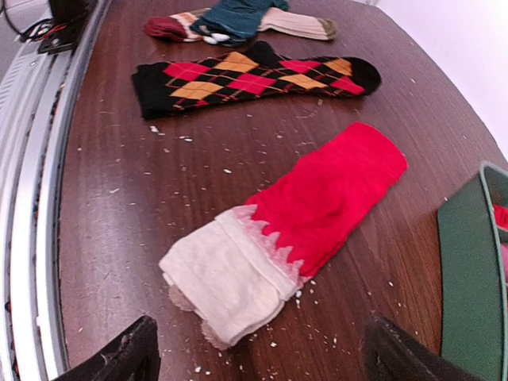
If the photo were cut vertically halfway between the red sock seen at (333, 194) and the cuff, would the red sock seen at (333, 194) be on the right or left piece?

Right.

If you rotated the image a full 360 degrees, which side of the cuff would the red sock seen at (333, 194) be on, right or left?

Right.

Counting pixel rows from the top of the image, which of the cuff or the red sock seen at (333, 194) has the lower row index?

The red sock.

